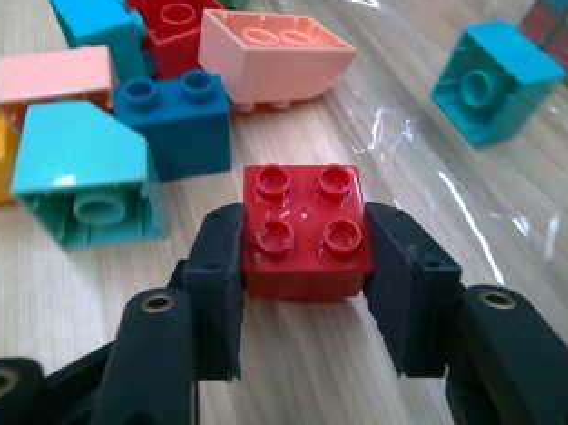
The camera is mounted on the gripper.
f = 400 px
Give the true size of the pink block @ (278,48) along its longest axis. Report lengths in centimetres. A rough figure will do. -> Probably 5 cm.
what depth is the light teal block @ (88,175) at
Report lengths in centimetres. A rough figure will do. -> It's 10 cm away.
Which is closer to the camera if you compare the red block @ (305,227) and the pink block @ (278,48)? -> Should be the red block.
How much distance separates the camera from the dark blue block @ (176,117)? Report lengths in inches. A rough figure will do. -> About 4 in.
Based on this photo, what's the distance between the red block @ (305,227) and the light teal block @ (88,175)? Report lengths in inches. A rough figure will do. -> Estimated: 2 in.
